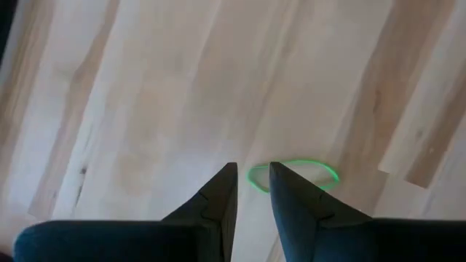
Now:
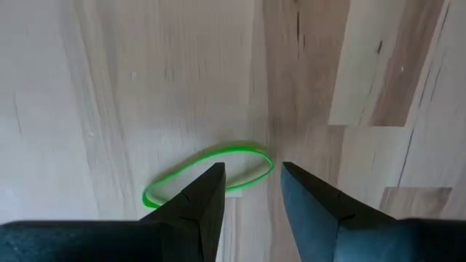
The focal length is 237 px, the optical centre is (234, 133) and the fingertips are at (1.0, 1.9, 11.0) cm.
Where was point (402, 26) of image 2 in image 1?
[435, 126]
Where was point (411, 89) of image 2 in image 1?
[436, 165]
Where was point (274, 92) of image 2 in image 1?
[352, 137]
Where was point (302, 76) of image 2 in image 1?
[370, 134]
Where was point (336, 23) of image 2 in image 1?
[396, 113]
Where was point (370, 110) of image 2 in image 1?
[406, 170]
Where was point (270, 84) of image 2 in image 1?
[350, 132]
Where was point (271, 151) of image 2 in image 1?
[339, 171]
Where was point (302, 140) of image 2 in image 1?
[359, 171]
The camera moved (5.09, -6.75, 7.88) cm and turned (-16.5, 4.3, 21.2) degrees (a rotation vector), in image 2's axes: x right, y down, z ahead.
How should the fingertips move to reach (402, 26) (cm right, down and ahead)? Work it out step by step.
Match in image 1: (435, 126)
Lens distortion: small
Without the rotation = (435, 126) rotated by (16.5, -4.3, -21.2) degrees = (395, -15)
Shift in y = -15 - 26 = -41 px
Pixels from centre = -15 - 133 = -148 px
Depth = (focal length * move down - pixels from centre * move ahead) / shift = (237 * (-6.75) - (-148) * 7.88) / (-41) = (-1599.75 - (-1166.24)) / (-41) = -433.51 / (-41) = 10.6 cm
Right of the camera ≈ 7.7 cm
Down from the camera ≈ -4.8 cm
Offset = (right, down, depth) - fingertips = (7.7, -4.8, 10.6) - (1.0, 1.9, 11.0) = (6.7, -6.7, -0.4) cm
Would the fingertips close on that exact spot? no
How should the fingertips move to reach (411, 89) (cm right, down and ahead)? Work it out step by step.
Match in image 1: (436, 165)
Lens distortion: small
Without the rotation = (436, 165) rotated by (16.5, -4.3, -21.2) degrees = (401, 26)
Shift in y = 26 - 89 = -63 px
Pixels from centre = 26 - 133 = -107 px
Depth = (focal length * move down - pixels from centre * move ahead) / shift = (237 * (-6.75) - (-107) * 7.88) / (-63) = (-1599.75 - (-843.16)) / (-63) = -756.59 / (-63) = 12.0 cm
Right of the camera = (x - centre x) * depth / focal length = (411 - 234) * 12.0 / 237 = 9.0 cm
Down from the camera = (y - centre y) * depth / focal length = (89 - 133) * 12.0 / 237 = -2.2 cm
Offset = (right, down, depth) - fingertips = (9.0, -2.2, 12.0) - (1.0, 1.9, 11.0) = (8.0, -4.1, 1.0) cm
Would the fingertips close on that exact spot? no
